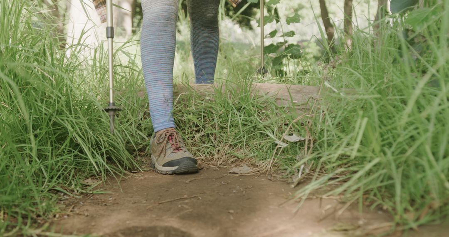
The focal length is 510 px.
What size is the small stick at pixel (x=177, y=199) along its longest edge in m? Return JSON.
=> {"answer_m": 0.12}
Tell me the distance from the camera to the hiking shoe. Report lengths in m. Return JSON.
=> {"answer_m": 1.88}
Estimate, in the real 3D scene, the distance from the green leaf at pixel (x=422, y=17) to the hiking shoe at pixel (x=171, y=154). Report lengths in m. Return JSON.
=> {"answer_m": 0.97}
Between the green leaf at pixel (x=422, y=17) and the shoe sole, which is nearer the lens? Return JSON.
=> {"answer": "green leaf"}
